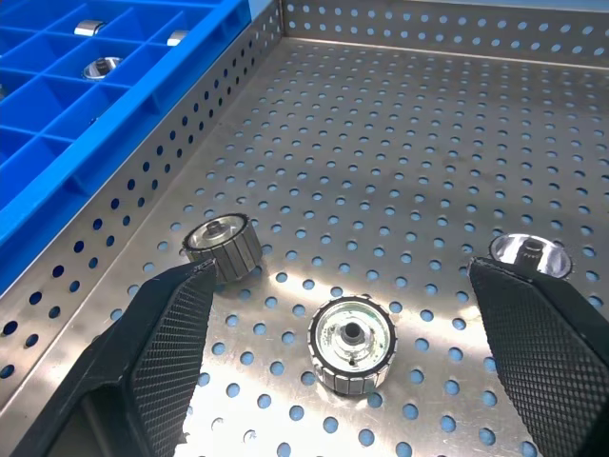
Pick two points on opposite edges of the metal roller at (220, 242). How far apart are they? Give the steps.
Actual size ≈ 3.8 cm
Edge pixels: (209, 220), (238, 278)
Size in pixels = √((238 - 209)² + (278 - 220)²) = 65 px
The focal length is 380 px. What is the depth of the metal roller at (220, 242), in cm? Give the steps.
Distance = focal length × actual size / size in pixels = 380 × 3.8 / 65 = 22.2 cm
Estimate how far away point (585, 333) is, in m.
0.063
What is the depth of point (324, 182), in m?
0.281
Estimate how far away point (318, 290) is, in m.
0.223
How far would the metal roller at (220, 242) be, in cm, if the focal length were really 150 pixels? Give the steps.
Distance = focal length × actual size / size in pixels = 150 × 3.8 / 65 = 8.8 cm
